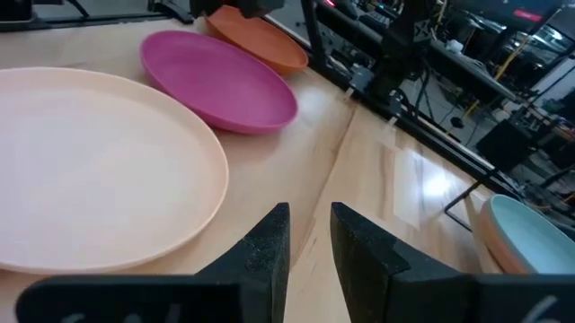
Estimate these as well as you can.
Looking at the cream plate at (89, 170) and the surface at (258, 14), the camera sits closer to the cream plate at (89, 170).
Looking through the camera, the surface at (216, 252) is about 0.207 metres away.
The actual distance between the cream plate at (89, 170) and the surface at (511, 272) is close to 0.373 metres.
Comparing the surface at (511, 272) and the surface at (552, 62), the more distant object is the surface at (552, 62).
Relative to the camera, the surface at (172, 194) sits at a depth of 0.223 metres.
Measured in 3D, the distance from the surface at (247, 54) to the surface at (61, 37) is 0.221 metres.
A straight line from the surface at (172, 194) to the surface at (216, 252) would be 0.057 metres long.
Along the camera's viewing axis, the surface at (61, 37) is 0.292 metres out.
